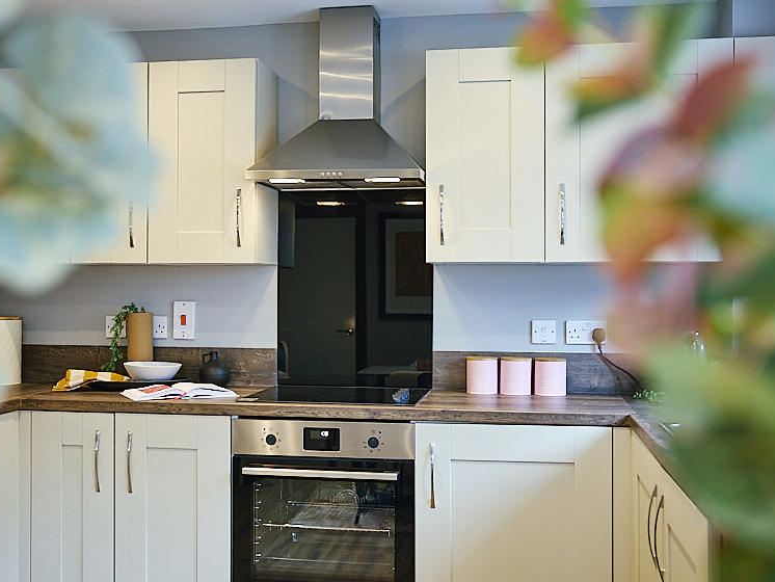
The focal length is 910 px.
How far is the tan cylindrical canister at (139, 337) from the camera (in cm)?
386.1
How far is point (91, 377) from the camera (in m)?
3.713
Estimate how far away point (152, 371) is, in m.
3.705
